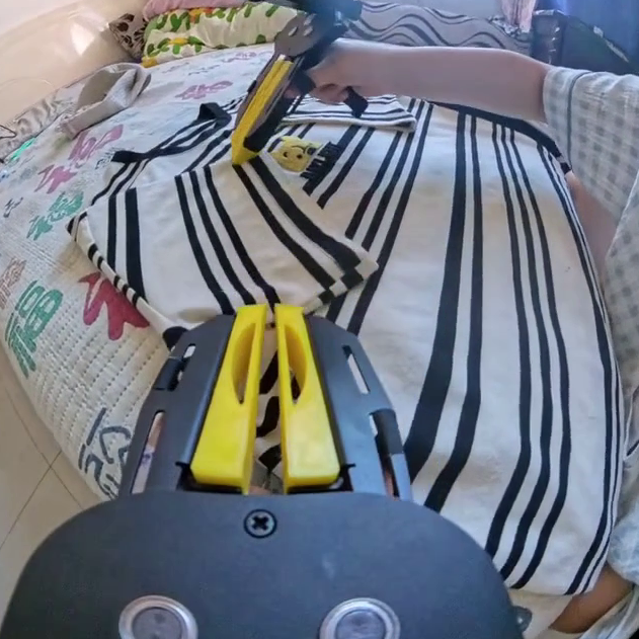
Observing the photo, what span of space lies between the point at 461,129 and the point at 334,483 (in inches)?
19.65

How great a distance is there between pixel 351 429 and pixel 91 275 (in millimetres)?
268

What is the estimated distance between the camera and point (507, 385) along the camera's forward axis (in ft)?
0.524

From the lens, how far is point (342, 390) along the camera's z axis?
8.4cm

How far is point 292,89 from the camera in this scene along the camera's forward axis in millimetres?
219

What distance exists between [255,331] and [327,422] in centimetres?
4.7

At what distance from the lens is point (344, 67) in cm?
21.1

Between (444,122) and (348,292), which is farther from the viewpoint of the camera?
(444,122)

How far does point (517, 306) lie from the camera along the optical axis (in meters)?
0.197

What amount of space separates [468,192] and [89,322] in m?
0.390

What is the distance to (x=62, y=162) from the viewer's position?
1.199 feet

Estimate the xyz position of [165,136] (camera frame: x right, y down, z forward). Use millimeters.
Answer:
(-228, -283, 335)

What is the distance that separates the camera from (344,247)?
0.218 m

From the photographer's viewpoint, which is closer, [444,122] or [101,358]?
[101,358]

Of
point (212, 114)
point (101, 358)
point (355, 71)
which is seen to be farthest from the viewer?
point (212, 114)

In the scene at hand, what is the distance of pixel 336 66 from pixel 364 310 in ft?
0.785

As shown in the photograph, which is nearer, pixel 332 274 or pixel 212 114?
pixel 332 274

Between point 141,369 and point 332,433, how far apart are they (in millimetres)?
156

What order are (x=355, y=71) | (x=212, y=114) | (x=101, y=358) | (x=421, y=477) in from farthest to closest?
(x=212, y=114) > (x=355, y=71) > (x=101, y=358) > (x=421, y=477)

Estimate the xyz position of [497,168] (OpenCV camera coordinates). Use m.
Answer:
(0.244, -0.189, 0.307)

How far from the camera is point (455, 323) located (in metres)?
0.187

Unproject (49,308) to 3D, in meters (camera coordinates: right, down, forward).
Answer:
(-0.258, -0.006, 0.191)

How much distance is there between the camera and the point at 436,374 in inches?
6.50
